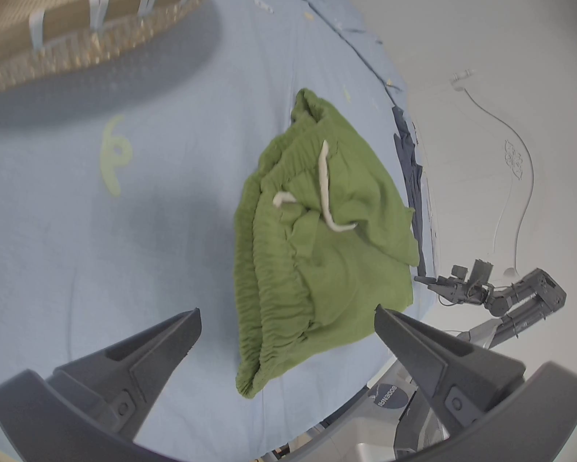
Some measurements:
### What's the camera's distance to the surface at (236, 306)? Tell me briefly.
137 millimetres, roughly.

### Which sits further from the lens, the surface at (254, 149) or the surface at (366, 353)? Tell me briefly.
My answer is the surface at (366, 353).

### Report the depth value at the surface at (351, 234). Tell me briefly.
Looks like 221 millimetres.

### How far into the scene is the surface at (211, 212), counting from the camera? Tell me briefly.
It's about 131 millimetres away.

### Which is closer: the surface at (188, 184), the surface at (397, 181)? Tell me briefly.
The surface at (188, 184) sits closer.

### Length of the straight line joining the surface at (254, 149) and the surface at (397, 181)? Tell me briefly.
About 474 millimetres, straight-line.

